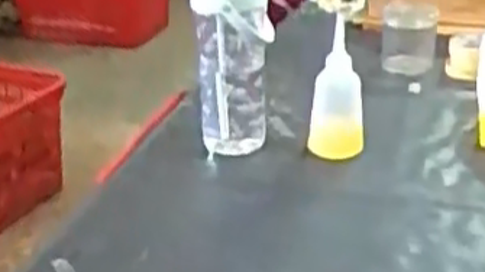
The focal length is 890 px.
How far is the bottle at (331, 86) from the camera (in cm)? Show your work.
Edge pixels: (337, 12), (337, 160)
Physical size ≈ 17.7 cm
Apparent size = 160 - 12 = 148 px
Depth = focal length · physical size / apparent size = 890 · 17.7 / 148 = 106.4 cm
